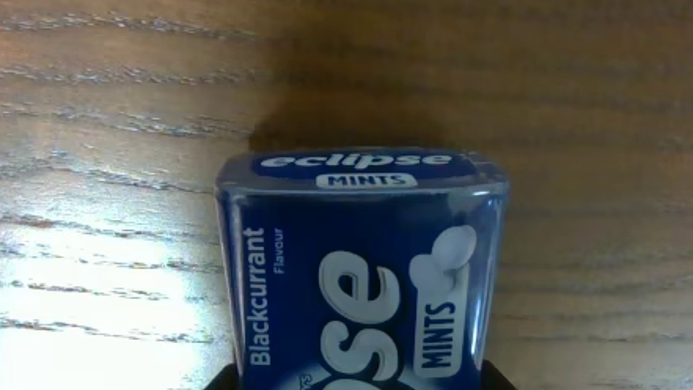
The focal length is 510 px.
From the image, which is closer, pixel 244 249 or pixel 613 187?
pixel 244 249

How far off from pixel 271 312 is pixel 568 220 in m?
0.058

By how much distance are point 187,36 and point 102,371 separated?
6.3 cm

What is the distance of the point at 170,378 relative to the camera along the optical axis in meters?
0.096

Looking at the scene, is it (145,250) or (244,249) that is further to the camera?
(145,250)

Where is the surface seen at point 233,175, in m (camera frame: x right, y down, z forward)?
(-0.015, -0.003, 0.070)

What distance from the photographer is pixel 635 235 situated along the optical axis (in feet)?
0.312

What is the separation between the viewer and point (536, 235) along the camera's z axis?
0.307 ft

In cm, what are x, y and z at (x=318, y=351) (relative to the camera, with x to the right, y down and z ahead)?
(-0.4, 2.1, 6.9)

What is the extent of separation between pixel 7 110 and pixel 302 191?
5.2 centimetres

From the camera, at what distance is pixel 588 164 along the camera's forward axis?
0.297 feet

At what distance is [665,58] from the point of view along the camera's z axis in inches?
3.39

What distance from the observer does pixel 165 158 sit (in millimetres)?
84

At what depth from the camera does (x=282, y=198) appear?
0.210 ft

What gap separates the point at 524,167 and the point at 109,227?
2.86 inches

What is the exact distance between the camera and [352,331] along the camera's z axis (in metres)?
0.068

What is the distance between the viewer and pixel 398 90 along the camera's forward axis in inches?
3.32

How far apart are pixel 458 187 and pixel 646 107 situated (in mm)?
47

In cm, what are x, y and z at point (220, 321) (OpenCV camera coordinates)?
(-2.3, 2.3, 9.4)

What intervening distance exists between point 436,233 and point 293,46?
0.038m
